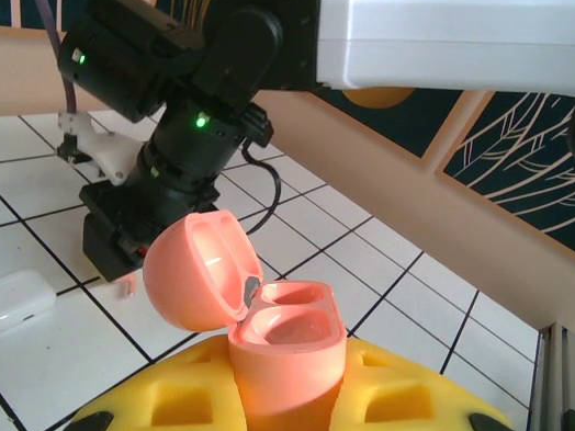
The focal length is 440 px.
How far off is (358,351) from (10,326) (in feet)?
1.079

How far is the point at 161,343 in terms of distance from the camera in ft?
1.210

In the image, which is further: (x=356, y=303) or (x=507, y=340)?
(x=507, y=340)

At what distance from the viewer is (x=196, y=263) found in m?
0.071

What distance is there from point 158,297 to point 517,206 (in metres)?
0.730

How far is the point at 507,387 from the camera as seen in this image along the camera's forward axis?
51.8 centimetres

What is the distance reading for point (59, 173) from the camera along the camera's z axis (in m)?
0.495

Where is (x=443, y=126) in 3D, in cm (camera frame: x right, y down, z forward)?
(25.8, -14.7, 72.3)

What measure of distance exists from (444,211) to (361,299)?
300 mm

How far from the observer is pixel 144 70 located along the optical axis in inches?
10.41

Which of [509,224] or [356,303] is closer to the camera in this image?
[356,303]

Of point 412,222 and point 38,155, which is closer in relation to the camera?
point 38,155

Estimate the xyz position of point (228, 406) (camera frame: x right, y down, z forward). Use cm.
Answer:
(-0.9, 2.9, 6.5)

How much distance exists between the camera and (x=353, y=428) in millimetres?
61

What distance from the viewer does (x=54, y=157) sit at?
0.516 metres

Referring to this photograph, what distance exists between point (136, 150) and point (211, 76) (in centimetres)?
12.6

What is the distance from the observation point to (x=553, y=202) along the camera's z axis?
2.198 ft

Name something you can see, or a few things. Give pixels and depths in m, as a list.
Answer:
- salmon-pink charging case (283, 348): 0.071 m
